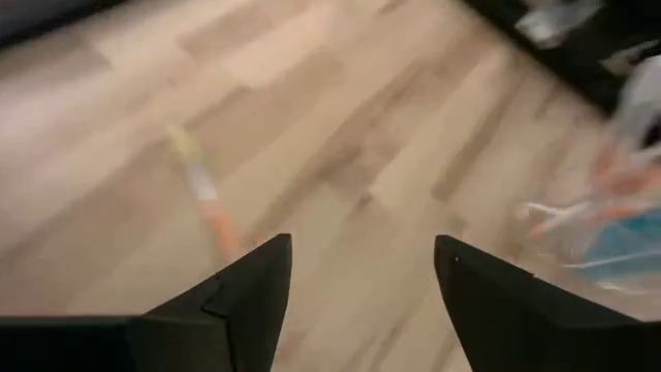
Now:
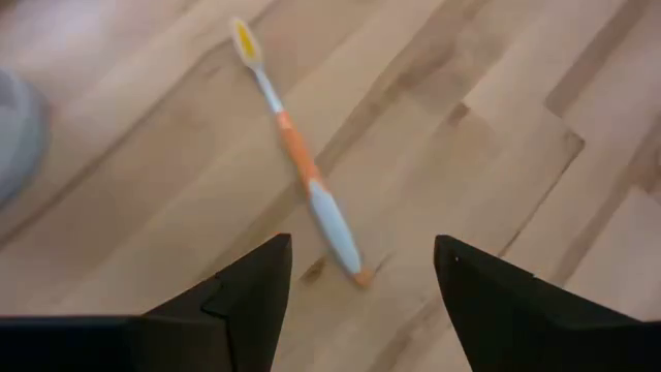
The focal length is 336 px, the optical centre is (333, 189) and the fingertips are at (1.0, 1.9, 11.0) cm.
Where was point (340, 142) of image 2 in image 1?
[265, 224]
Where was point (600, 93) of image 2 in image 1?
[472, 185]
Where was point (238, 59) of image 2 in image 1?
[174, 156]
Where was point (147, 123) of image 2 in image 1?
[84, 206]
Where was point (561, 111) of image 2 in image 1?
[444, 199]
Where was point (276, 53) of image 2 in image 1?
[210, 152]
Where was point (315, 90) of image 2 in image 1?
[243, 181]
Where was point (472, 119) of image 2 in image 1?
[375, 205]
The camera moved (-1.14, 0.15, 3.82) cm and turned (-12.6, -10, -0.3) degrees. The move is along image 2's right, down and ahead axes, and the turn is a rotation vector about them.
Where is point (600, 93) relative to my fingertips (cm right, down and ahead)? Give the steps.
In image 1: (472, 185)
Lens distortion: too large to triangulate
Depth ≈ 24.6 cm
Right of the camera ≈ 19.9 cm
Down from the camera ≈ -7.1 cm
From the fingertips = (right, down, depth) - fingertips = (19.9, -7.1, 24.6) - (1.0, 1.9, 11.0) = (18.9, -9.0, 13.6) cm
Is that point where the fingertips would close? no
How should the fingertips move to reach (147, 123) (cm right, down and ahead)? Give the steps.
In image 1: (84, 206)
Lens distortion: small, but there's too little parallax to triangulate reliably
Depth ≈ 20.4 cm
Right of the camera = (x - centre x) * depth / focal length = (147 - 333) * 20.4 / 336 = -11.3 cm
Down from the camera = (y - centre y) * depth / focal length = (123 - 189) * 20.4 / 336 = -4.0 cm
From the fingertips = (right, down, depth) - fingertips = (-11.3, -4.0, 20.4) - (1.0, 1.9, 11.0) = (-12.3, -5.9, 9.4) cm
Is that point where the fingertips would close? no
